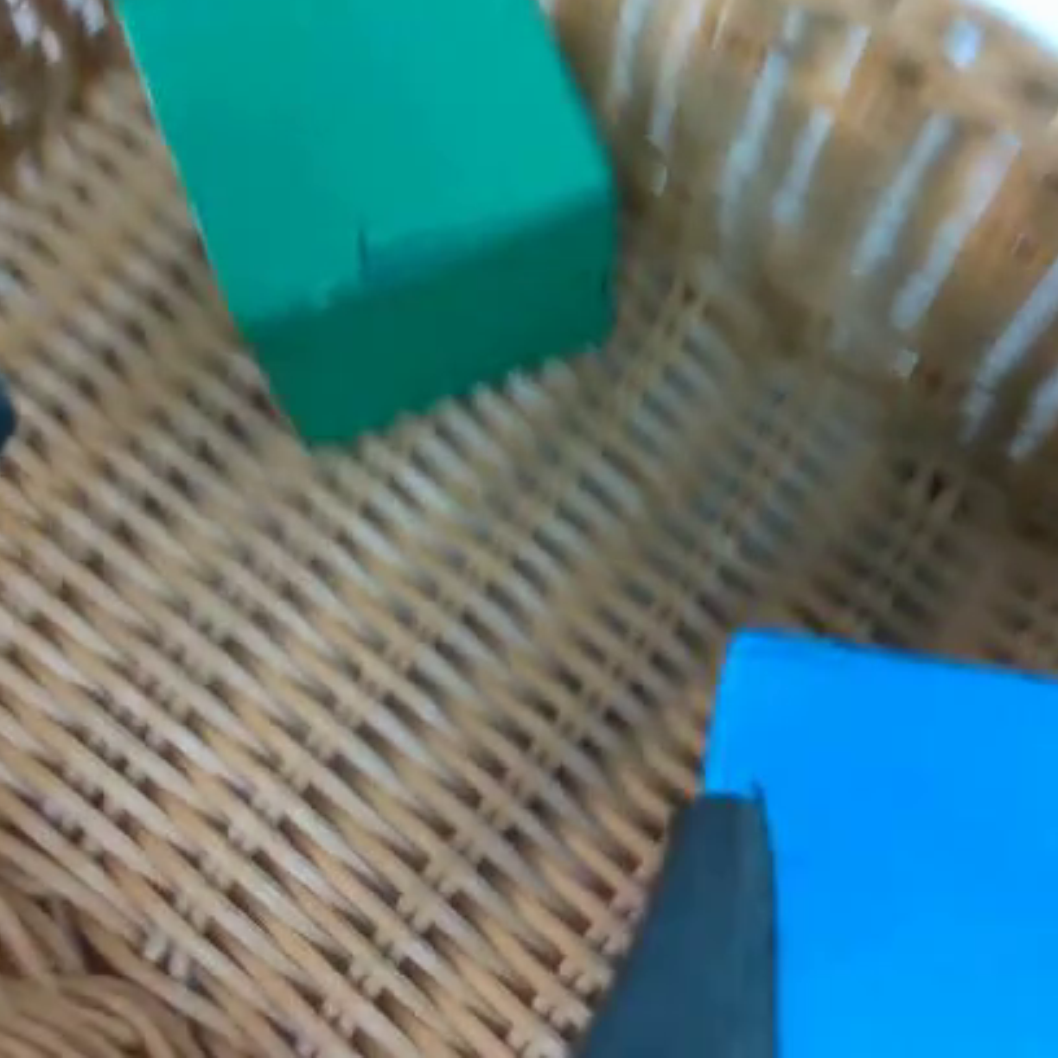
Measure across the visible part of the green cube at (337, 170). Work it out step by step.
True span ≈ 4.8 cm
Edges: (201, 222), (570, 84)
Apparent span = √((570 − 201)² + (222 − 84)²) = 394 px
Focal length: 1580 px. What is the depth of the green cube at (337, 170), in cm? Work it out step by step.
Distance from the camera = focal length × true span ÷ apparent span = 1580 × 4.8 ÷ 394 = 19.2 cm
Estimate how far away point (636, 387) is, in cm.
24.5
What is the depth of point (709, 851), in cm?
10.5
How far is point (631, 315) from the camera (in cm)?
24.8
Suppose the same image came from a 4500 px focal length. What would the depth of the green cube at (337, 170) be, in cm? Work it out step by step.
Distance from the camera = focal length × true span ÷ apparent span = 4500 × 4.8 ÷ 394 = 54.8 cm
